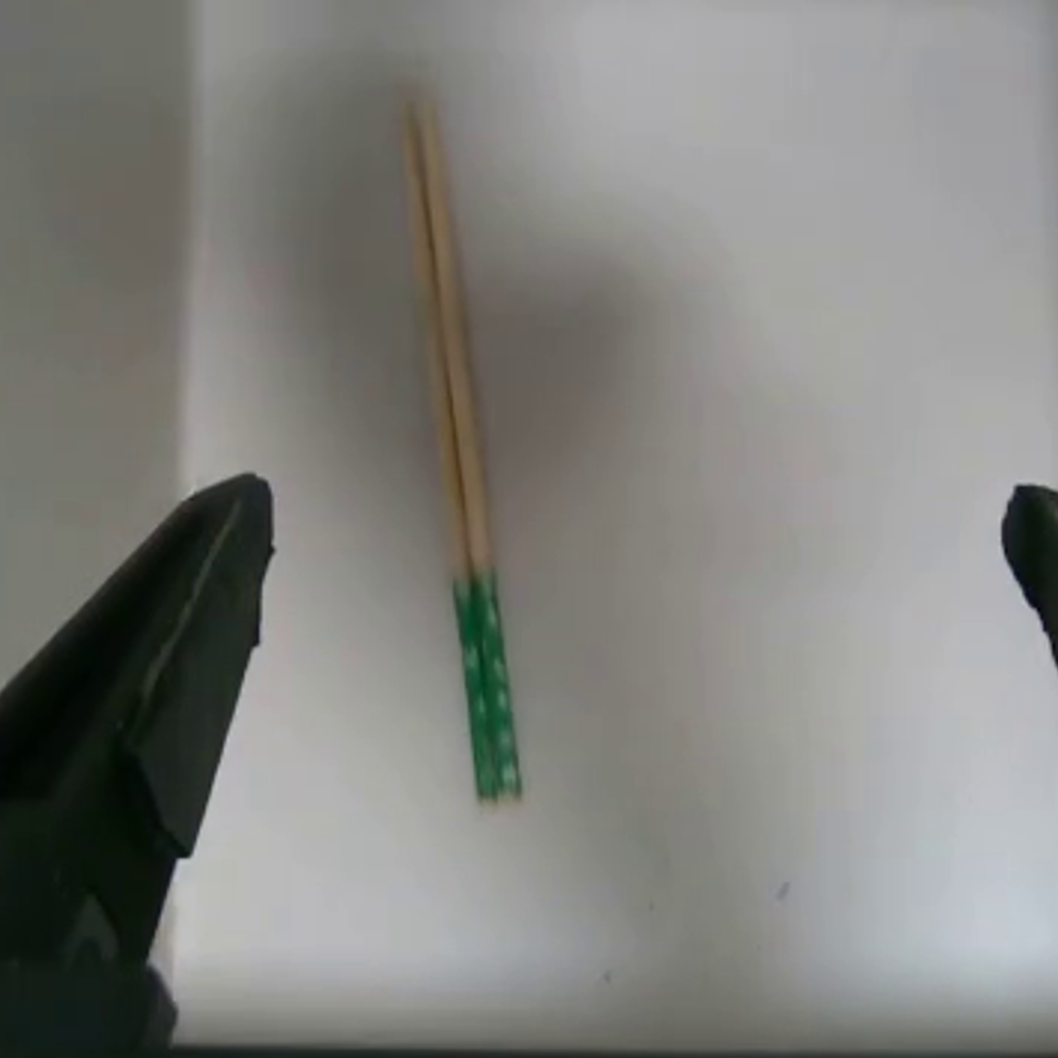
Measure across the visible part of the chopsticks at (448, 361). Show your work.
Real size ≈ 24.4 cm
Edges: (418, 98), (500, 800)
Size in the image = √((500 − 418)² + (800 − 98)²) = 707 px
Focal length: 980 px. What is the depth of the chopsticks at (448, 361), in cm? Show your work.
Depth = focal length × real size ÷ size in the image = 980 × 24.4 ÷ 707 = 33.8 cm
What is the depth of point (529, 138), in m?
0.339
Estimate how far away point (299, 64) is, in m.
0.334
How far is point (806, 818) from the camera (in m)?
0.340
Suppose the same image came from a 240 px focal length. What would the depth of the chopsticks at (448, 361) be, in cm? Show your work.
Depth = focal length × real size ÷ size in the image = 240 × 24.4 ÷ 707 = 8.3 cm
